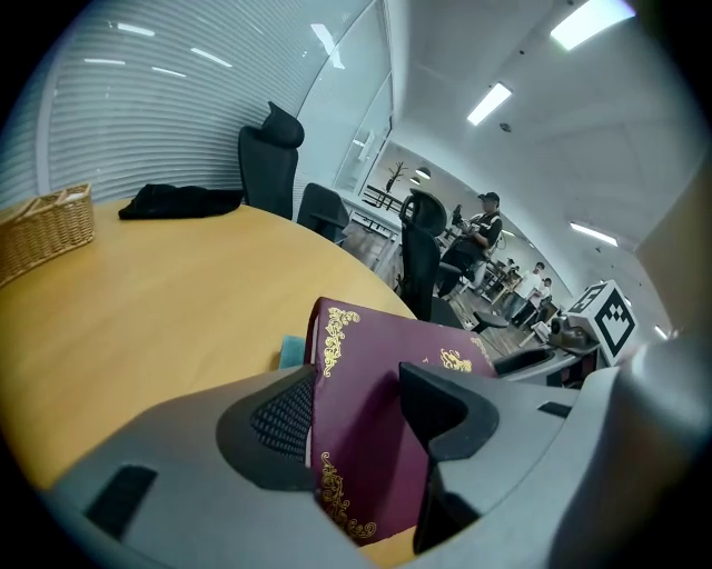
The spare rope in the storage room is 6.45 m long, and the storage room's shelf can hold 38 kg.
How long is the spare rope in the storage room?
The spare rope is 6.45 m long.
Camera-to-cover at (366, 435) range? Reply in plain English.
74 mm, roughly.
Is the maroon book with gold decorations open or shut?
It is shut.
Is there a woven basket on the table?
Yes, there is a woven basket at the left side of the table.
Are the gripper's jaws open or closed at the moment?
The gripper is open, with a clear gap between its two jaws.
